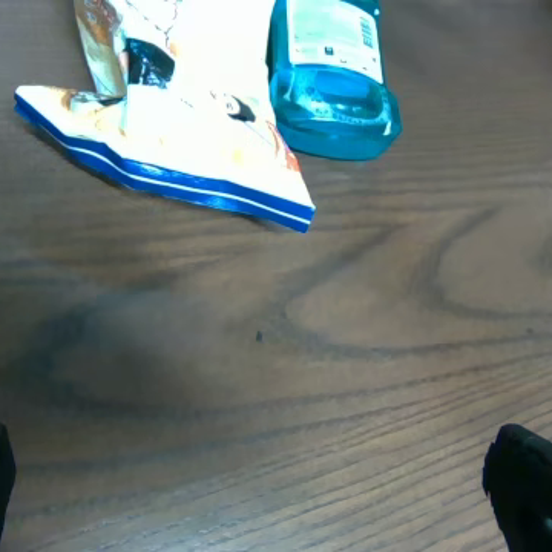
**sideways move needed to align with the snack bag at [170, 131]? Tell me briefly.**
Should be 3.3 cm left.

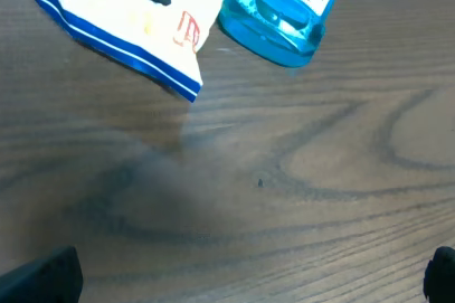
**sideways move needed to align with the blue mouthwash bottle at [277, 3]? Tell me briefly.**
Should be 1.8 cm right.

